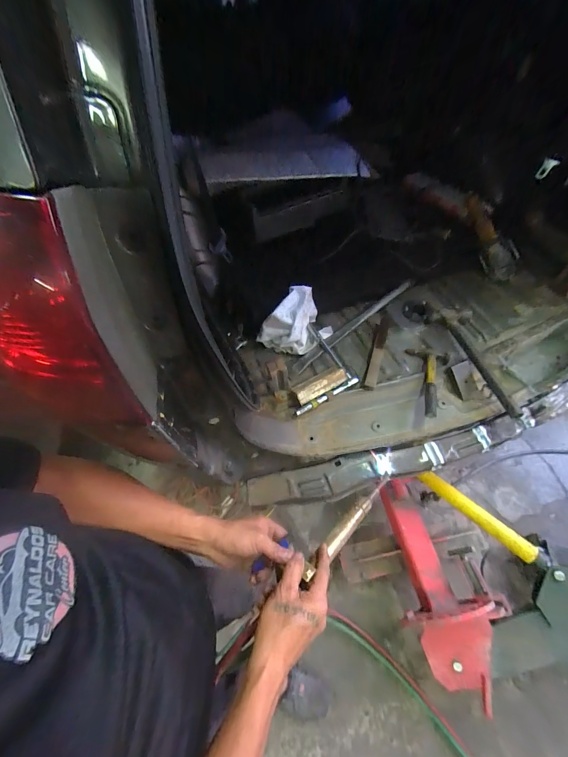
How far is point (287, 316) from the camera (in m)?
0.775
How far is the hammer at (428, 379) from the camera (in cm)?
71.9
